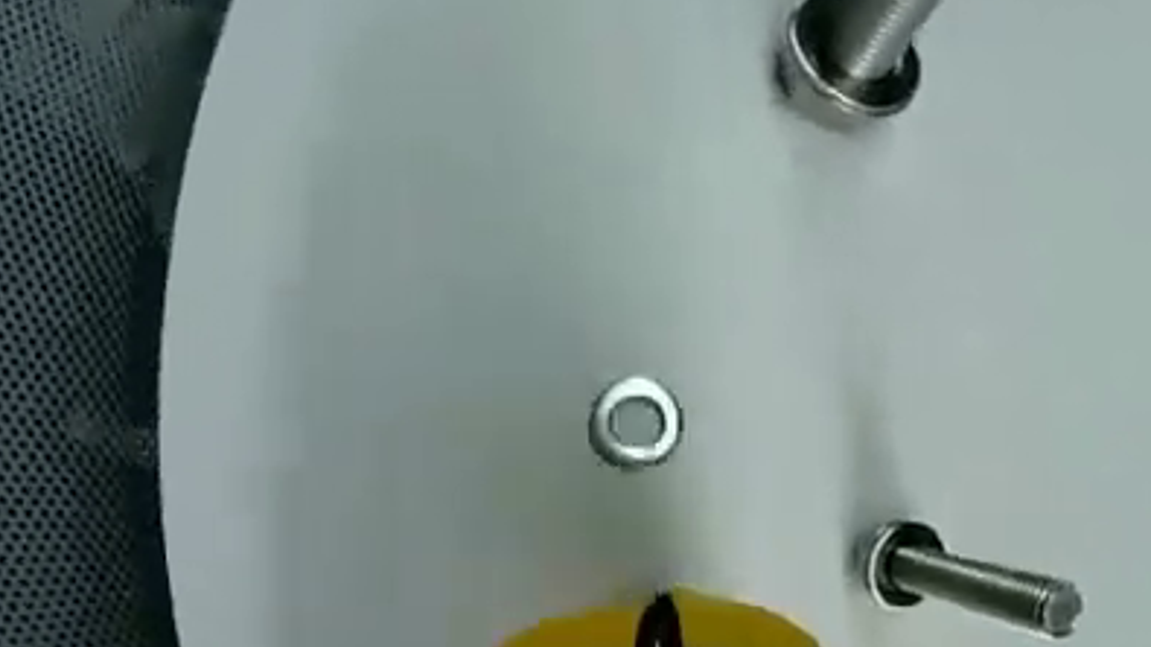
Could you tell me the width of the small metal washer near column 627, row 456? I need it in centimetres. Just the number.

1.9

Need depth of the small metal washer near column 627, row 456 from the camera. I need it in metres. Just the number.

0.129

